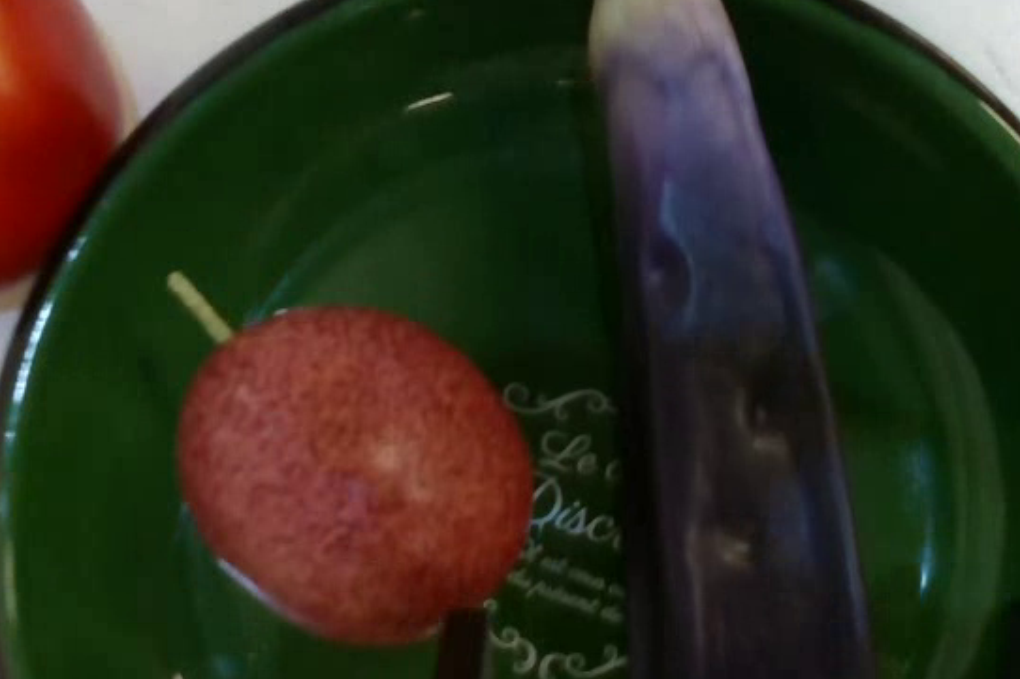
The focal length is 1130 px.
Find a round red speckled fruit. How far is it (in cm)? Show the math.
Pixel: (358, 473)
Opposite edges: (215, 351), (498, 587)
Apparent size = √((498 − 215)² + (587 − 351)²) = 368 px
Real size ≈ 6.6 cm
Depth = focal length × real size / apparent size = 1130 × 6.6 / 368 = 20.3 cm
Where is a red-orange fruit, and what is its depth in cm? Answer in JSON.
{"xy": [2, 143], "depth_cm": 20.5}
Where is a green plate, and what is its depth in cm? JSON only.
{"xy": [134, 612], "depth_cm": 24.0}
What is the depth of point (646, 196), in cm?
19.9
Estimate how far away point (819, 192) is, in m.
0.24
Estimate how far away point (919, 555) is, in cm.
24.0
